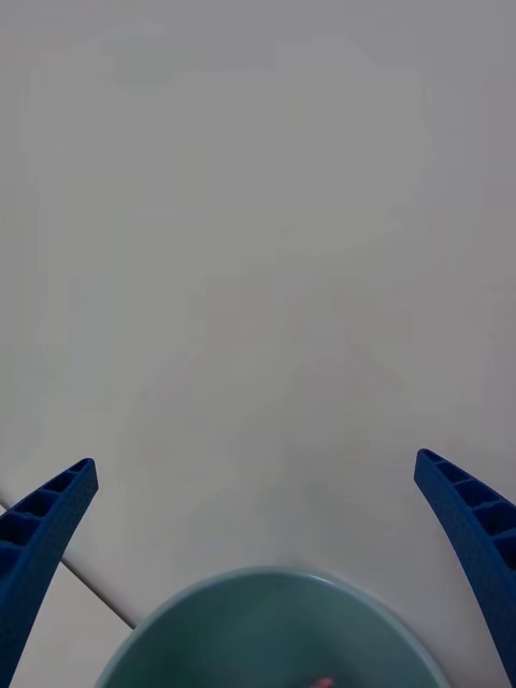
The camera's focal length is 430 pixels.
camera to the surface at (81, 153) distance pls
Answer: It's about 268mm away.
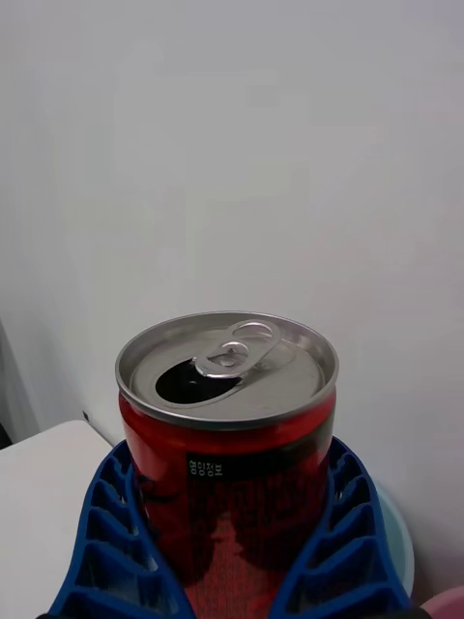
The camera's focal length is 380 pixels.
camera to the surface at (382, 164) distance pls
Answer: It's about 219mm away.
